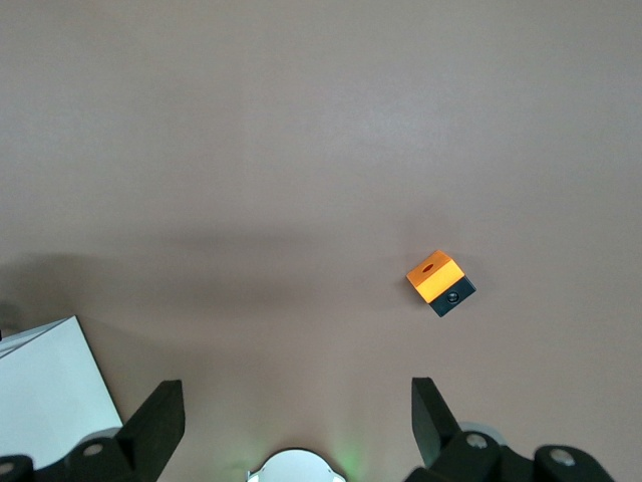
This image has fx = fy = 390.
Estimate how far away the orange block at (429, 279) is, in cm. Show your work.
Physical size ≈ 7.0 cm
Endpoints: (417, 289), (453, 261)
Size in the image = √((453 - 417)² + (289 - 261)²) = 46 px
Distance = focal length × physical size / size in the image = 390 × 7.0 / 46 = 59.3 cm
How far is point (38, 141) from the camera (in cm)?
63.0
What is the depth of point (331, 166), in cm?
63.5
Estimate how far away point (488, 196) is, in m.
0.642
